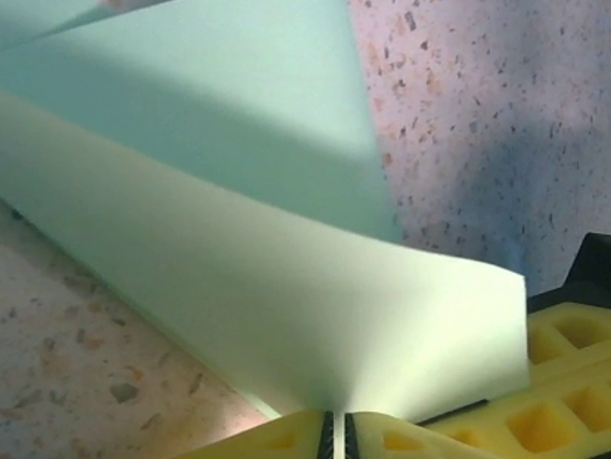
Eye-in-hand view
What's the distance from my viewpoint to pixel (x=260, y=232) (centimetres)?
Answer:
8.5 centimetres.
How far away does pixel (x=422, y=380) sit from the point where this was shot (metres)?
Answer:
0.104 metres.
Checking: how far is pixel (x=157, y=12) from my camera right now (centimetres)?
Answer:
8.2 centimetres.
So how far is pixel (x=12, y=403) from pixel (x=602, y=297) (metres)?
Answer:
0.126 metres.
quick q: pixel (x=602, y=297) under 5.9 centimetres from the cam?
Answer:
No.
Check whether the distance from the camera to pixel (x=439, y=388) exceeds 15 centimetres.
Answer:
No.
